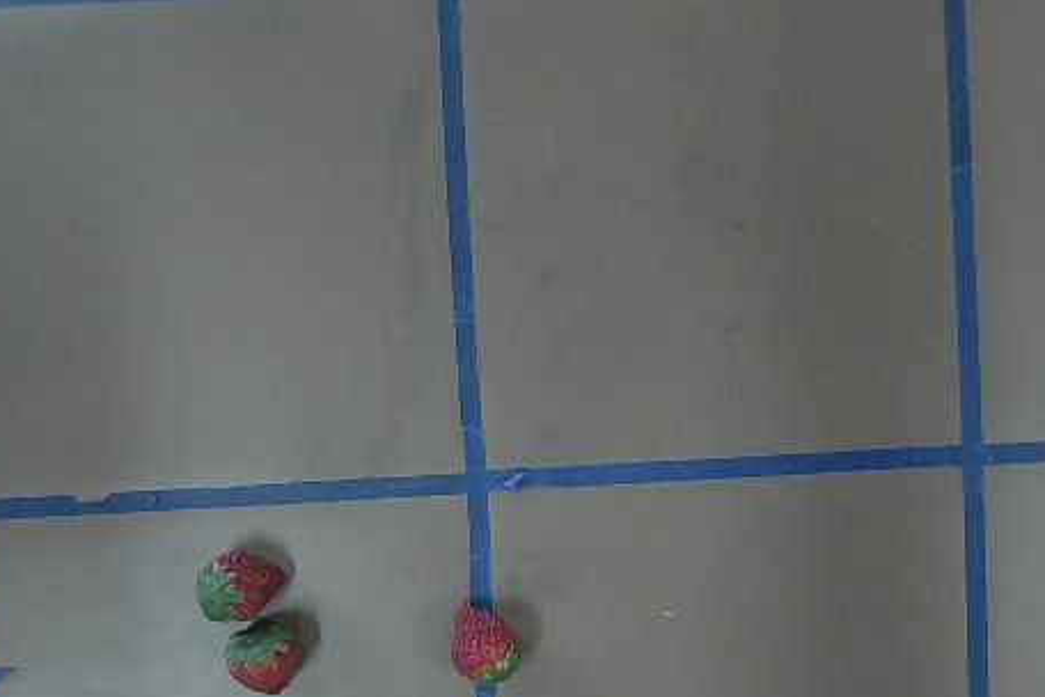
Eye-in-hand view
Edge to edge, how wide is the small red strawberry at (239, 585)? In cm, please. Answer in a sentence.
The estimated width of the small red strawberry at (239, 585) is 3.8 centimetres.

